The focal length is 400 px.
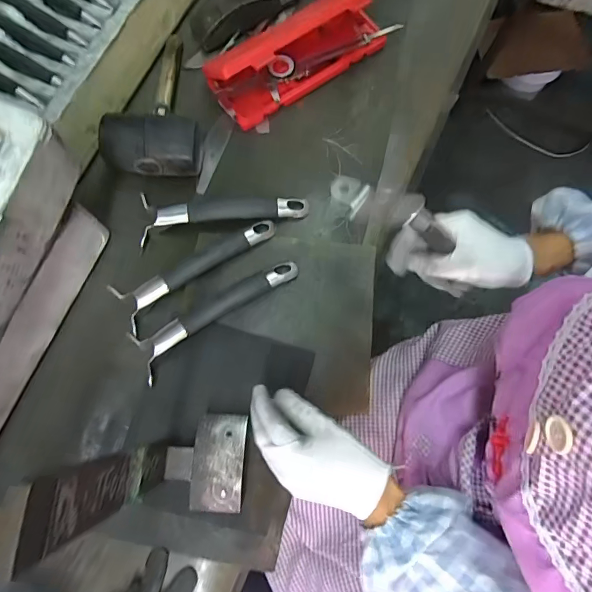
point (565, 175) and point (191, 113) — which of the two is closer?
point (191, 113)

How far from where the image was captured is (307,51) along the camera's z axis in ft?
1.827

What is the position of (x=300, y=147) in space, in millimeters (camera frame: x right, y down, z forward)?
(6, -207, 553)

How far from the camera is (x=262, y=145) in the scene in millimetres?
553

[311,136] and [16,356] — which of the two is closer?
[16,356]

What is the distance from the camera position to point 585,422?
0.196 meters

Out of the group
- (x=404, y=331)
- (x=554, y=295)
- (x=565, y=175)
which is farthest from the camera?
(x=565, y=175)

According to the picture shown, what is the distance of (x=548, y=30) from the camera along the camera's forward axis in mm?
1299

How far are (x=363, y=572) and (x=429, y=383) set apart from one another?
210mm

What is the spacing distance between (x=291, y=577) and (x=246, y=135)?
59.4 centimetres

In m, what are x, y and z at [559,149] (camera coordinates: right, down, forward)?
(0.995, -0.553, 1.501)

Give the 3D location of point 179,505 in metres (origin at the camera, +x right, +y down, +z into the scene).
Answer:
(-0.127, 0.228, 0.434)

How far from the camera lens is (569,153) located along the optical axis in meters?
1.496

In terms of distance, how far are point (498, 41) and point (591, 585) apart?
1.557 m

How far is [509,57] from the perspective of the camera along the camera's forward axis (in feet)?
4.402

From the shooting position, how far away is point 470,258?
1.160 ft

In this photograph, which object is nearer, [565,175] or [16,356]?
[16,356]

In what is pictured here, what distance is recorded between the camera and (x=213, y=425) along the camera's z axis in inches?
16.08

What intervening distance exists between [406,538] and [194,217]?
15.93 inches

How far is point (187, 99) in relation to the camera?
1.863 feet

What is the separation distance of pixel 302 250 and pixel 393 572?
0.340m

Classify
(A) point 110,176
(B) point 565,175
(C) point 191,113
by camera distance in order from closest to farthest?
(A) point 110,176 → (C) point 191,113 → (B) point 565,175

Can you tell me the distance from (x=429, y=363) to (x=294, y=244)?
0.221 m
